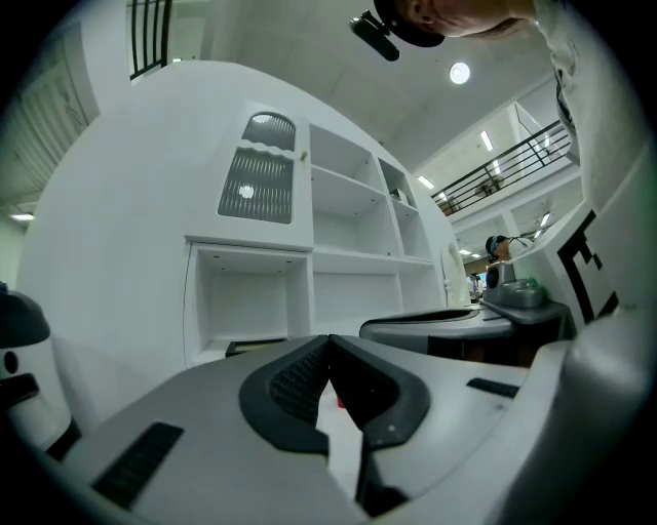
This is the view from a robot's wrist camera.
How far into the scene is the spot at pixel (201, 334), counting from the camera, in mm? about 304mm
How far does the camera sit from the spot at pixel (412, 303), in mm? about 852mm
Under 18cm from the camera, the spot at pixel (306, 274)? no
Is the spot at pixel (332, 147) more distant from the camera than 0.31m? yes
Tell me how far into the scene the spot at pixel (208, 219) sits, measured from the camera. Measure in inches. about 11.5in
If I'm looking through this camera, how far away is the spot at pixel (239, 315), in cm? about 49.4cm
